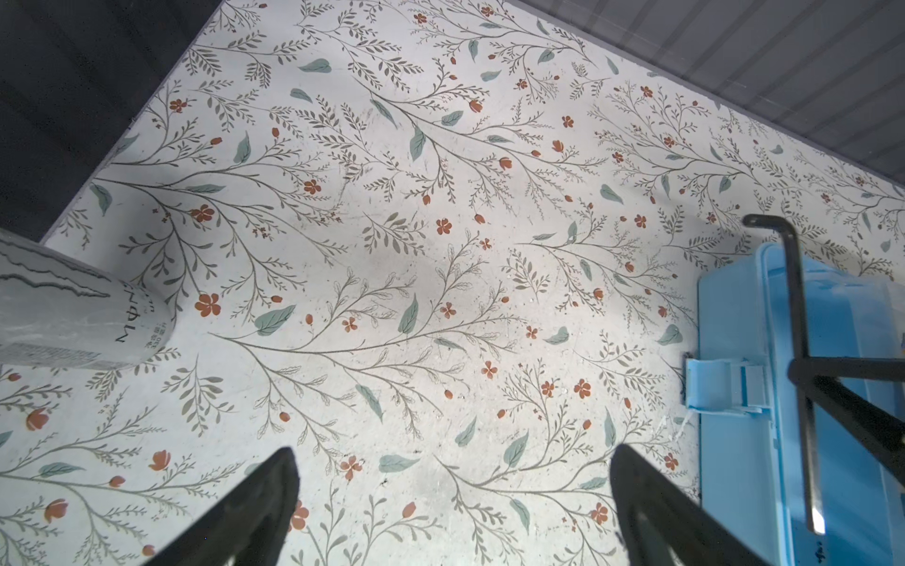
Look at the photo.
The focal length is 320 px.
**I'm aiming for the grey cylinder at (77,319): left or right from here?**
The answer is left.

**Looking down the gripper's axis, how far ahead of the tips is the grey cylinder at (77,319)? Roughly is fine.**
3 in.

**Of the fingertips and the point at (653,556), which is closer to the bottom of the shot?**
The point at (653,556) is closer to the bottom edge than the fingertips.

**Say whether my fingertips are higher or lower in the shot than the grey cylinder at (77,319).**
The fingertips are lower in the shot.

